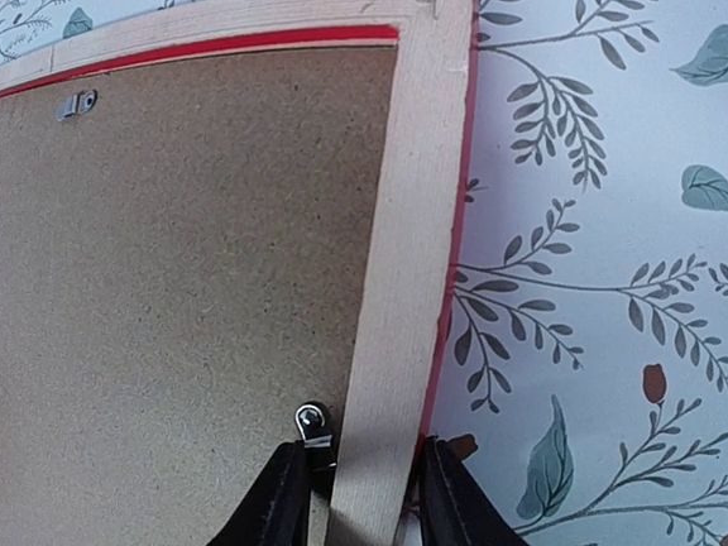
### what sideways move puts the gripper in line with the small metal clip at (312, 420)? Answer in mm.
12 mm to the left.

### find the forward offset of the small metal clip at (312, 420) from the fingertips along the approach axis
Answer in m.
Approx. 0.007 m.

